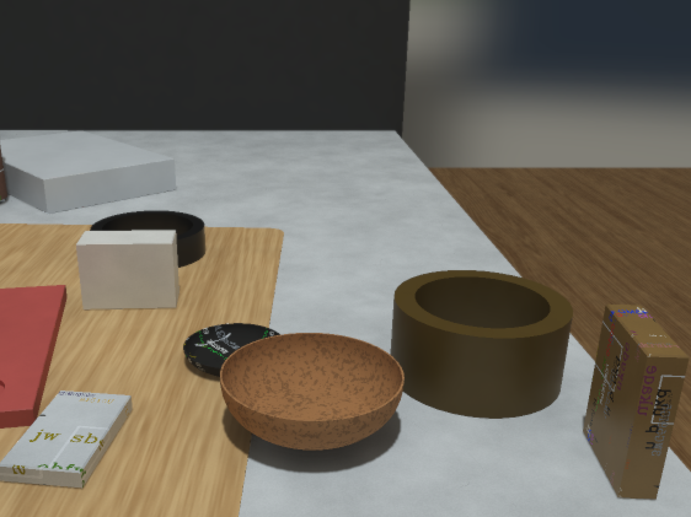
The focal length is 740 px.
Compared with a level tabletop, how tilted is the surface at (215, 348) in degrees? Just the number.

0

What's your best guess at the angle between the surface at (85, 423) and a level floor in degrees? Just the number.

0

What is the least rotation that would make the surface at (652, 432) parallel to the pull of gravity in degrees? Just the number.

0

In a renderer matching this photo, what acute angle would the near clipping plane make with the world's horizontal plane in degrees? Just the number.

70

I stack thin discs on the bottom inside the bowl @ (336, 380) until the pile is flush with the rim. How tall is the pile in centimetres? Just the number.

2.5

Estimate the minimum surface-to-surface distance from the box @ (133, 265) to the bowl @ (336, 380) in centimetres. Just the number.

13.0

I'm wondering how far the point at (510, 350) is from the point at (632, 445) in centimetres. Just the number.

7.8

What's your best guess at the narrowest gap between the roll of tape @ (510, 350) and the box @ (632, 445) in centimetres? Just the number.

2.6

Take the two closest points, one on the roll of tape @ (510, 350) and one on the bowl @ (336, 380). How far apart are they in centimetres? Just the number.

1.8

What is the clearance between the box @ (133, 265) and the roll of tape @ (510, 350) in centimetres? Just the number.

16.3

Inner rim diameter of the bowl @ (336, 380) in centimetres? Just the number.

9.2

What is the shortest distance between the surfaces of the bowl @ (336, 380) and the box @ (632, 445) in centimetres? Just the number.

9.5

